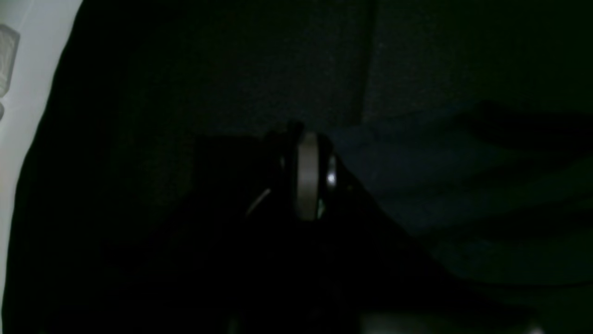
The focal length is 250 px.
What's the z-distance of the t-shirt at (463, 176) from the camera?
0.163 meters
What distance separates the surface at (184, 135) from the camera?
0.165 meters
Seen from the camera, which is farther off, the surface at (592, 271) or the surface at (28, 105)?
the surface at (28, 105)
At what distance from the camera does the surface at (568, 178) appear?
0.159 meters
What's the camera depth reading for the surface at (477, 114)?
0.168 meters
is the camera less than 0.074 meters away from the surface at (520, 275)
no
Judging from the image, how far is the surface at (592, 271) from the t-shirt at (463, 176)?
0.090 meters
